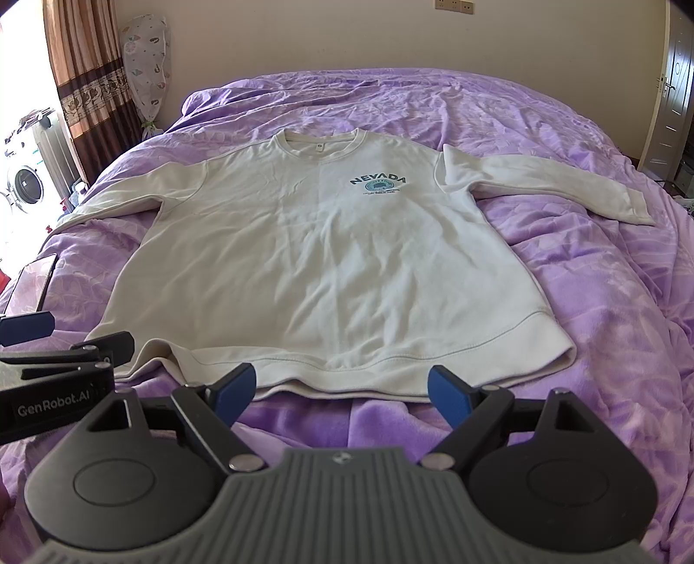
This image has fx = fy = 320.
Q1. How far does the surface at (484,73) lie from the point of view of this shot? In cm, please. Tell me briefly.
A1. Somewhere near 154.7cm.

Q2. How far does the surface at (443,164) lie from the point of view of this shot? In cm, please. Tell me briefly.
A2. Somewhere near 55.4cm.

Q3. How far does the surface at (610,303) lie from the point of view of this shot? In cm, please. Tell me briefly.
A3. Somewhere near 20.1cm.

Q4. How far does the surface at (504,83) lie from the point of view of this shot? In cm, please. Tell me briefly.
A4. Somewhere near 95.0cm.

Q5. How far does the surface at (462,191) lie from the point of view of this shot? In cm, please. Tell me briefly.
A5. Somewhere near 45.2cm.

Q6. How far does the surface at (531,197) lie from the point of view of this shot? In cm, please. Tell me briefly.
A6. Somewhere near 41.5cm.

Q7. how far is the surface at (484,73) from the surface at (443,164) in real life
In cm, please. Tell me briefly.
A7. Around 165.2cm, point to point.

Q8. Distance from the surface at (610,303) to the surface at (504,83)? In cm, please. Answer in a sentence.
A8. The distance is about 117.7cm.

